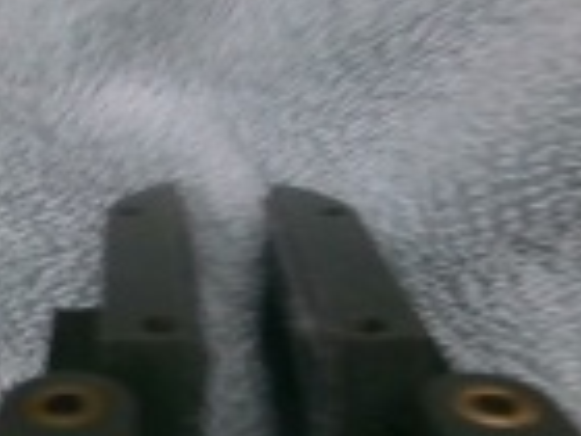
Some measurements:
camera proximity pixel (168, 330) vs pixel (400, 197) ... Pixel (168, 330).
pixel (529, 56) depth (from camera) ... 14 cm.
closest to lens, pixel (18, 330) or pixel (56, 147) ... Pixel (18, 330).
nearest to cam (pixel (85, 47)|pixel (479, 417)) ... Pixel (479, 417).
measured distance pixel (168, 330) to pixel (400, 197) ... 5 cm.
